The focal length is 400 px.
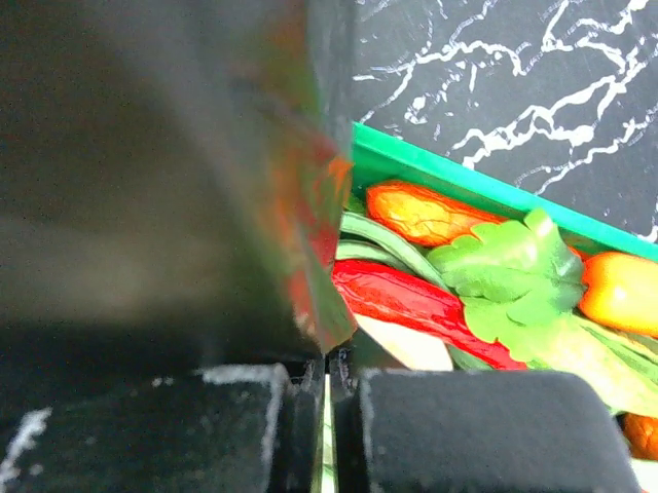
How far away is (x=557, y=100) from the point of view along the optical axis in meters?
0.300

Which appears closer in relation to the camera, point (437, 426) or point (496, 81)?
point (437, 426)

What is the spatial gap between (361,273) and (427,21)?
0.188 metres

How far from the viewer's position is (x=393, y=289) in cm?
22.5

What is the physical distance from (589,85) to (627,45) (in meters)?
0.045

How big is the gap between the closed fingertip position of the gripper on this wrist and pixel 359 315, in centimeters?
9.0

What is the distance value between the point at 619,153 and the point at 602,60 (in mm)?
72

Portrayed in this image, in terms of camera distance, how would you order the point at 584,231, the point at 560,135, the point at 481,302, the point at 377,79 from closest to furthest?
the point at 481,302
the point at 584,231
the point at 377,79
the point at 560,135

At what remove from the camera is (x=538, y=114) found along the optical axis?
29.8cm

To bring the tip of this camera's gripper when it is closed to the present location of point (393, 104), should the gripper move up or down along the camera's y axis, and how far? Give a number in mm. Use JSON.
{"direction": "up", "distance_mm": 122}

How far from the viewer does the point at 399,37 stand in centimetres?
27.7

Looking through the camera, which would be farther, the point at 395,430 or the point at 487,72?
the point at 487,72

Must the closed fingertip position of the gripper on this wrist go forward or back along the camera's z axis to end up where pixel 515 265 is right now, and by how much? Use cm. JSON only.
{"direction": "forward", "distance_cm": 8.8}

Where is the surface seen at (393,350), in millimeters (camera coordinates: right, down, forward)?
(36, 59, 238)

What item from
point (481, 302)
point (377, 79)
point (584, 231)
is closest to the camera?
point (481, 302)

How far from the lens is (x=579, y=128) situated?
30.5 centimetres

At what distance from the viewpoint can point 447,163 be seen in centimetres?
22.4

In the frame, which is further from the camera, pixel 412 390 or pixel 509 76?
pixel 509 76

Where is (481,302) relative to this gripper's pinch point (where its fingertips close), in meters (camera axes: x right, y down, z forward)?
(0.083, 0.009, 0.069)

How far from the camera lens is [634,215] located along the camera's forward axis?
31.8 centimetres

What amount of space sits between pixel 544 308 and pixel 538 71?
183mm

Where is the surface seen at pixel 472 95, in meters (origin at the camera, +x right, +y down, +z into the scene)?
(0.101, -0.112, 0.289)

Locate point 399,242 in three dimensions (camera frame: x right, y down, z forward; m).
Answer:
(0.037, -0.004, 0.226)

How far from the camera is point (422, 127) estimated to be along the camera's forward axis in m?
0.284

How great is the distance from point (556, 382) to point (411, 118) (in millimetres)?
272

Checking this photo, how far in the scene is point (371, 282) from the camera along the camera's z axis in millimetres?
226

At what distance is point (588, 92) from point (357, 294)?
24.6cm
